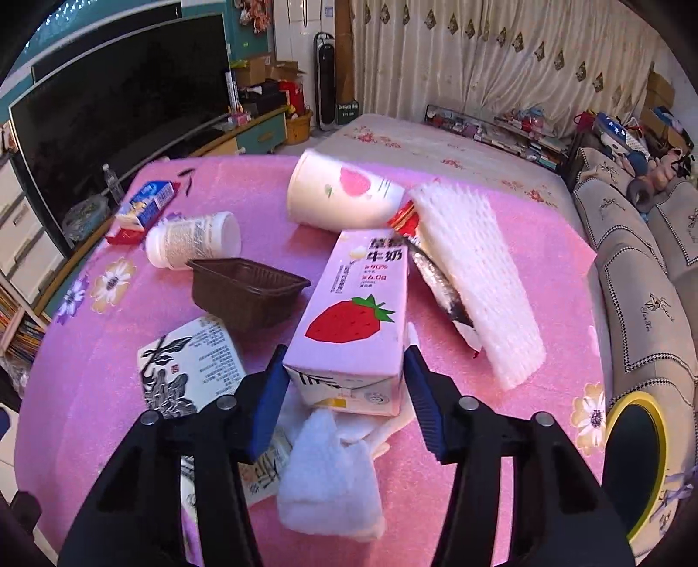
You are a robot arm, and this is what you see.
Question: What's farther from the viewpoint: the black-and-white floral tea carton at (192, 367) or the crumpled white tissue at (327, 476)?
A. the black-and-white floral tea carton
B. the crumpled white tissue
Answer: A

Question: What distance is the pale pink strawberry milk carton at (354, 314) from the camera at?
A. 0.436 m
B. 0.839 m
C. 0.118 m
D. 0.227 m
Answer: C

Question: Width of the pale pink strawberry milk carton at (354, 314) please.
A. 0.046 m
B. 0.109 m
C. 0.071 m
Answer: A

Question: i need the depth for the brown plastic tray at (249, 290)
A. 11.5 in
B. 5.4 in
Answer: B

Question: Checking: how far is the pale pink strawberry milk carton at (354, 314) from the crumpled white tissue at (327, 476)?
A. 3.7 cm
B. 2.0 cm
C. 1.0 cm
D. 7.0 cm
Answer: D

